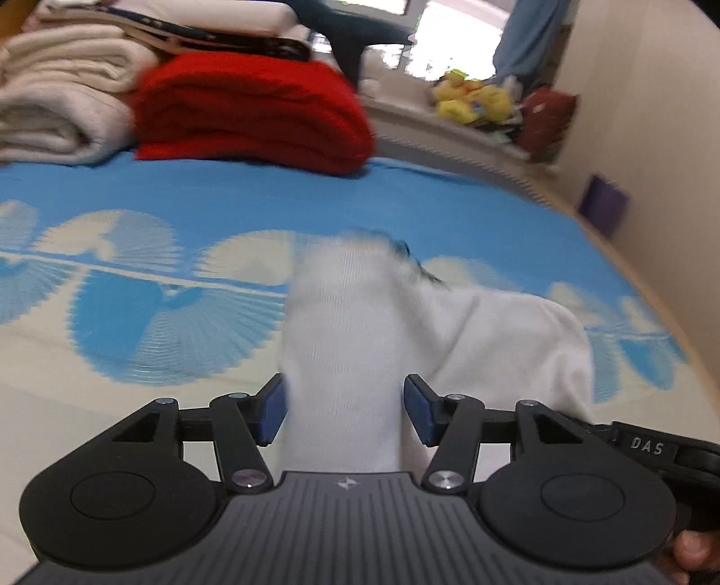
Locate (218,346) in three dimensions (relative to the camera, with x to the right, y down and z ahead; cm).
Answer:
(-13.2, 4.7, 31.0)

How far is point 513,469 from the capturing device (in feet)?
0.192

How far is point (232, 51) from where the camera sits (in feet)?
1.953

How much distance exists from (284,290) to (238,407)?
31.3 centimetres

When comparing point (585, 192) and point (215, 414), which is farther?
point (585, 192)

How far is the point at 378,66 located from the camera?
108.5cm

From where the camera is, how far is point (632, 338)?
0.507m

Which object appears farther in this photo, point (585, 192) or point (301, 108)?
point (585, 192)

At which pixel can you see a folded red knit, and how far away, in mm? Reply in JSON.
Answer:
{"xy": [252, 117], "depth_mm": 631}

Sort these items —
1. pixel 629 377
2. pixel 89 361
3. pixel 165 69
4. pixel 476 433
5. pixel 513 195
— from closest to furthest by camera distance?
pixel 476 433 < pixel 89 361 < pixel 629 377 < pixel 165 69 < pixel 513 195

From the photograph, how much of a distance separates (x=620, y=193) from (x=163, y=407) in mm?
1605

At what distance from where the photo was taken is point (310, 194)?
0.629 metres

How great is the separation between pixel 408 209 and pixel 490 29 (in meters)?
1.919

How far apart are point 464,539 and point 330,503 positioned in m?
0.025

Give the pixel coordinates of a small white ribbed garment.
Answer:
(495, 329)

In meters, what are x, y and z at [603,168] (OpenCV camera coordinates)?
(1.199, -0.622, 1.164)

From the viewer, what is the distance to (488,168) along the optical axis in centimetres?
122.0

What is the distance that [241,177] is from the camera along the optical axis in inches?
25.01

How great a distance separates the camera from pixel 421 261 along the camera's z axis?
1.706 ft
